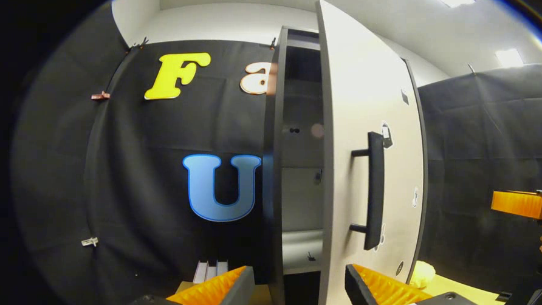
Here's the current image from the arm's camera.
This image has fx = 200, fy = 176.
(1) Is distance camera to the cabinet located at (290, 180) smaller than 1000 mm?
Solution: yes
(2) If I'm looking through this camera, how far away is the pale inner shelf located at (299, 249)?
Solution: 430 mm
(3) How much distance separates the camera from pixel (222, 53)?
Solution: 903 mm
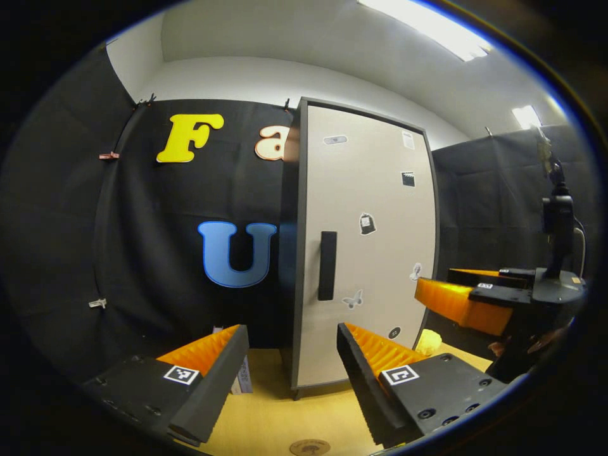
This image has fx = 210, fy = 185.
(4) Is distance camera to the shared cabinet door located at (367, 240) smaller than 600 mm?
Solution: yes
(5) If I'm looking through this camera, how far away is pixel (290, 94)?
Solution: 1021 mm
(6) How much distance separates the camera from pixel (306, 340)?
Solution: 380 mm
